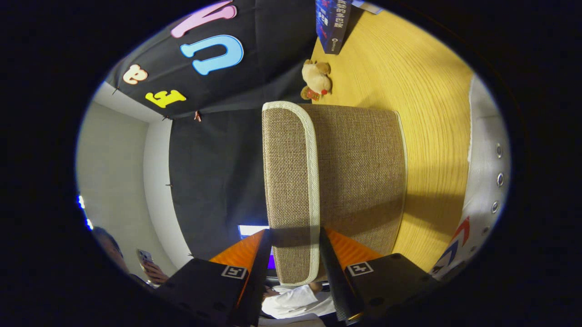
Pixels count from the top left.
Give the depth of the small plush dog at pixel (316, 79) relative to the camera. Answer in meters. 0.382 meters
Give me the range from the camera to the storage box at pixel (359, 176). Answer in meters. 0.144 meters
Point (316, 67) to the storage box at pixel (359, 176), how far in meters? 0.446 meters
For this image, is point (419, 133) less than 0.08 meters away from the camera? True or false? False
depth from camera for point (197, 198)
Answer in meters. 1.152 meters
